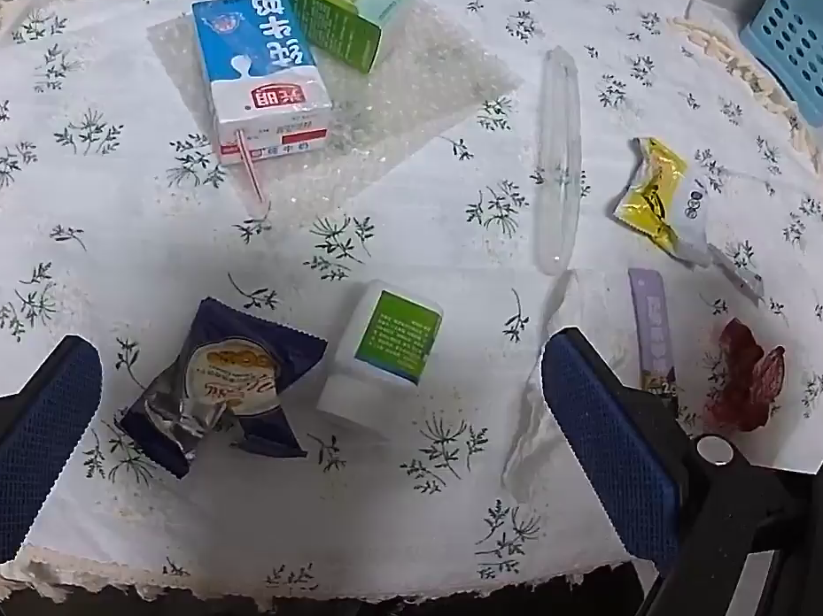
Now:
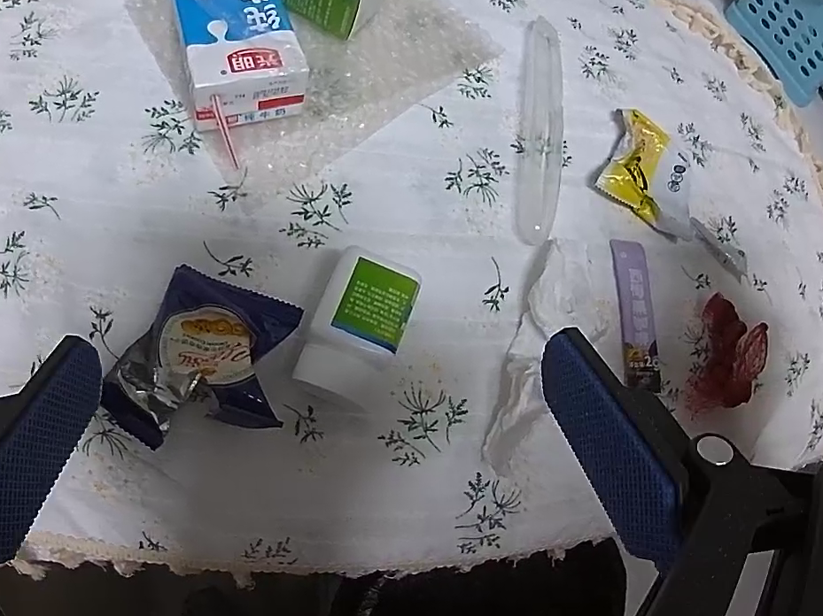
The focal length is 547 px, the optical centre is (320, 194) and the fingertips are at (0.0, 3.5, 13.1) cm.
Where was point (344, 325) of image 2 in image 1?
[368, 357]
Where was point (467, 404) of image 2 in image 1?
[487, 433]
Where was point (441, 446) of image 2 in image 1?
[462, 474]
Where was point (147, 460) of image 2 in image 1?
[172, 488]
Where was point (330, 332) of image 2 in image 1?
[354, 364]
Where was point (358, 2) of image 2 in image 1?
[378, 36]
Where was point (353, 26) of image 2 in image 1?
[373, 59]
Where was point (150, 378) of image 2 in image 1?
[176, 408]
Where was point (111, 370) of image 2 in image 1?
[137, 400]
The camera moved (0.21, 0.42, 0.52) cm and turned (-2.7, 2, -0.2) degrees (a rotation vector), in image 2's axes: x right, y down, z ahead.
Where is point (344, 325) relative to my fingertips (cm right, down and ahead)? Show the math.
Match in image 1: (368, 357)
Lens distortion: small
With the camera's turn undone = (368, 357) rotated by (2.7, -2, 0.2) degrees = (348, 329)
Shift in x = 348 - 344 = 4 px, too small to triangulate
Depth ≈ 23.1 cm
Right of the camera ≈ 1.1 cm
Down from the camera ≈ 5.7 cm
Offset = (right, down, depth) - fingertips = (1.1, 5.7, 23.1) - (0.0, 3.5, 13.1) = (1.1, 2.2, 10.0) cm
Between the fingers? no
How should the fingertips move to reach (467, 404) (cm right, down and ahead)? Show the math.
Match in image 1: (487, 433)
Lens distortion: too large to triangulate
Depth ≈ 25.8 cm
Right of the camera ≈ 7.5 cm
Down from the camera ≈ 10.8 cm
Offset = (right, down, depth) - fingertips = (7.5, 10.8, 25.8) - (0.0, 3.5, 13.1) = (7.5, 7.3, 12.7) cm
Between the fingers? no
